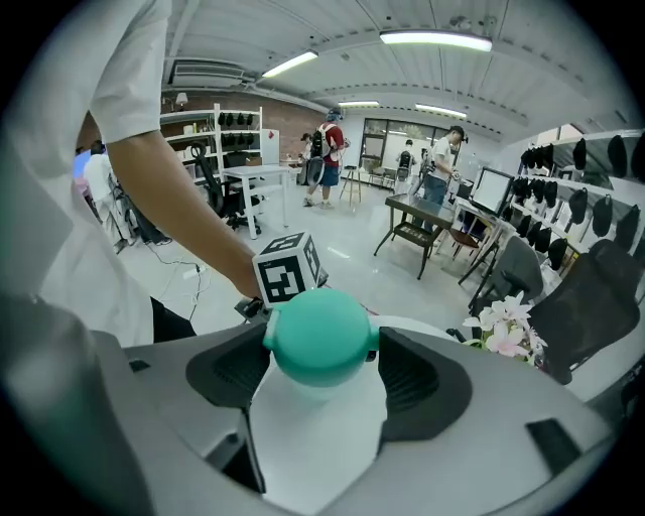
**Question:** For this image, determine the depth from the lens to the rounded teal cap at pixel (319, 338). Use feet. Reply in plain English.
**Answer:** I'd estimate 0.2 feet.

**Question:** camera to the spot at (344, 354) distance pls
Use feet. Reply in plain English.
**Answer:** The depth is 0.2 feet.

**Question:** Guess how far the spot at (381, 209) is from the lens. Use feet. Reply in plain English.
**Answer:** Its depth is about 10.3 feet.

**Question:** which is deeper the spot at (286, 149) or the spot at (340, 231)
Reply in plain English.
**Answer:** I think the spot at (286, 149).

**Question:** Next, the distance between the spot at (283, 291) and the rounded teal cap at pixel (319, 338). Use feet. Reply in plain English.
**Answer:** Roughly 0.4 feet in a straight line.

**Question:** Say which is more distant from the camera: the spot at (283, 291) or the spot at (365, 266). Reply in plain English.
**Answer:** I'd go with the spot at (365, 266).

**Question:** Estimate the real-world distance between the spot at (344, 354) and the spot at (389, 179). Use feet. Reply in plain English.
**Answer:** Around 19.8 feet, point to point.

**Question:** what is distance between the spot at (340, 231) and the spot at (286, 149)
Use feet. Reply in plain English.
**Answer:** That's roughly 12.5 feet.

